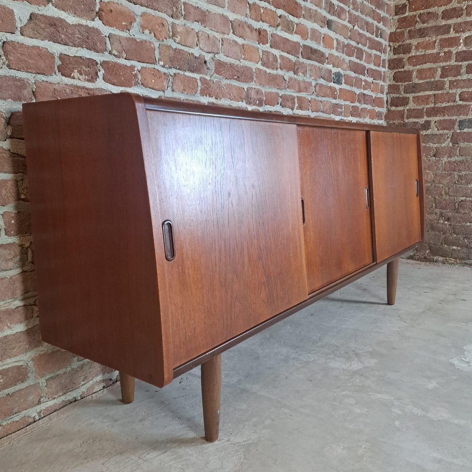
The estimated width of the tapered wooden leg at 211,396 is 0.04 m.
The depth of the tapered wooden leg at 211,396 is 1.59 m.
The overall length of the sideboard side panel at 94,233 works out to 0.56 m.
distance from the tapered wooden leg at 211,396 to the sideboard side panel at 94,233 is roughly 0.45 m
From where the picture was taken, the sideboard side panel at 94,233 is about 1.46 m away.
